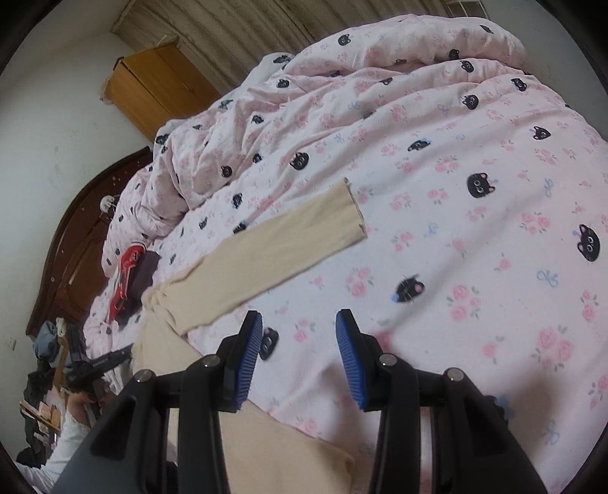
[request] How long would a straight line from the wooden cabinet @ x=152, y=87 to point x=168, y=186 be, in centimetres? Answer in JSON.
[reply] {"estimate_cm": 149.5}
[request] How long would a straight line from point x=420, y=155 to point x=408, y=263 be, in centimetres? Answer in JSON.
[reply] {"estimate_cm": 14.3}
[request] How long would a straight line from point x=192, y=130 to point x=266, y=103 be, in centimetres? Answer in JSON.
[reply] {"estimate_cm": 24.7}
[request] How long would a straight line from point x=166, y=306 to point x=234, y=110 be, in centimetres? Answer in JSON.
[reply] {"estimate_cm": 42.7}
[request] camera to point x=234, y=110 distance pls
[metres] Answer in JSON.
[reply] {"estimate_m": 0.432}
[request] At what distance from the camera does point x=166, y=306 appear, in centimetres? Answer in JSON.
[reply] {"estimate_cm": 36.2}
